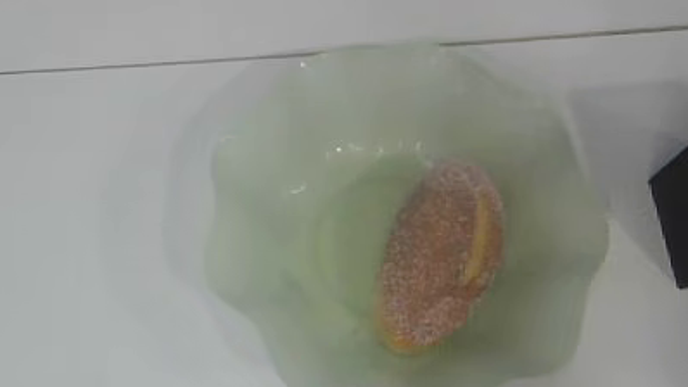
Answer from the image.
Compute the real length of the bread near (443, 253).
(a) 22.0 cm
(b) 11.2 cm
b
Looking at the bread near (443, 253), how wide is it?
(a) 27.2 cm
(b) 12.5 cm
(c) 2.6 cm
(d) 5.7 cm
d
Give me the range from the camera to the ruffled green plate near (317, 168).
(a) 34.8 cm
(b) 23.4 cm
(c) 51.9 cm
(d) 77.4 cm
c
